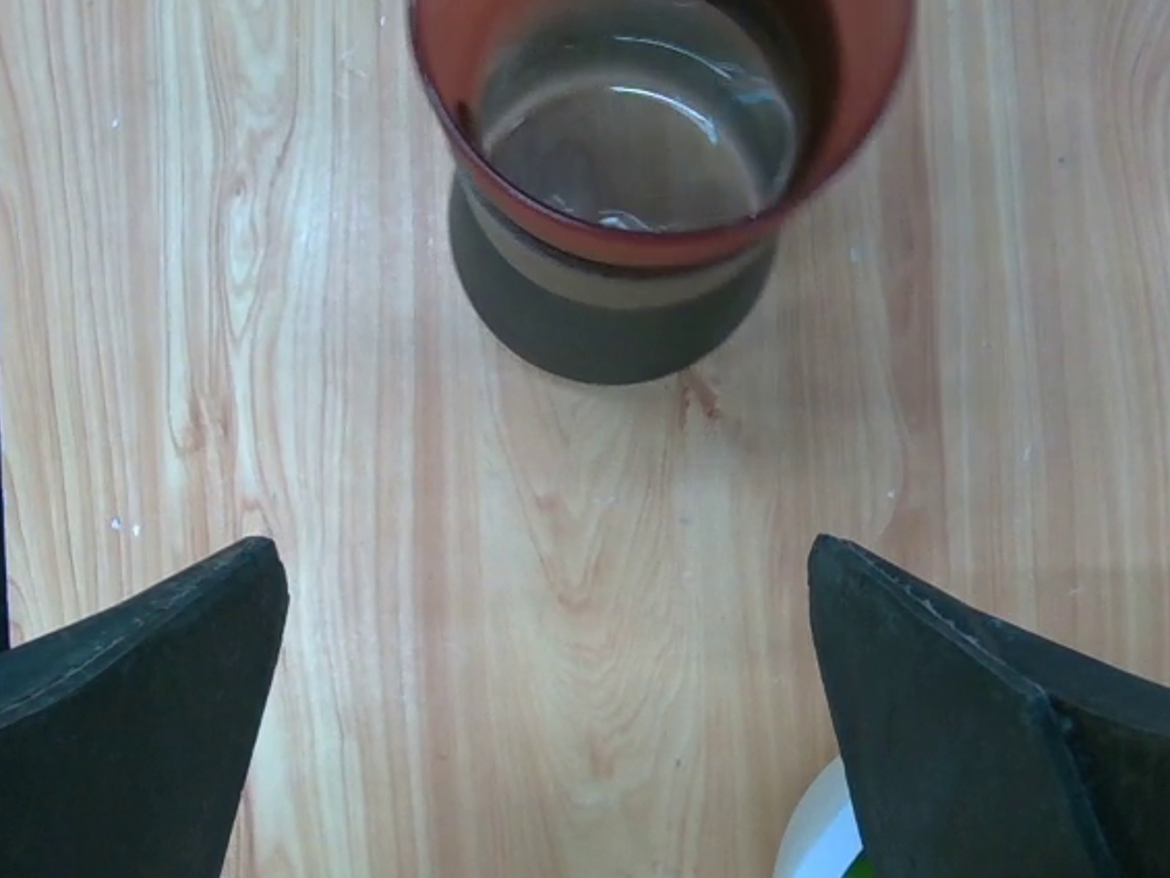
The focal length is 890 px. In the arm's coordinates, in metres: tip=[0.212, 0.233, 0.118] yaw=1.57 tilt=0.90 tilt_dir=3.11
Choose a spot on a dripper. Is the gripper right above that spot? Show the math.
Dripper: pixel (640, 125)
Spot straight below the gripper: (520, 531)
Error right in the image ≈ 0.035 m
Error up in the image ≈ 0.116 m
Image right, in the arm's axes = (cos(yaw), sin(yaw)) = (cos(1.57), sin(1.57)) = (0.001, 1.000)
Image up, in the arm's axes = (-sin(yaw), cos(yaw)) = (-1.000, 0.001)
Move = error right × image right + error up × image up = 0.035 × (0.001, 1.000) + 0.116 × (-1.000, 0.001) = (-0.116, 0.035) m
New position = tip + move = (0.212, 0.233) + (-0.116, 0.035) = (0.096, 0.268) m
Length of the move = √((-0.116)² + 0.035²) = 0.121 m
Lined up (within 0.02 m)? 0.121 ≥ 0.02, so no
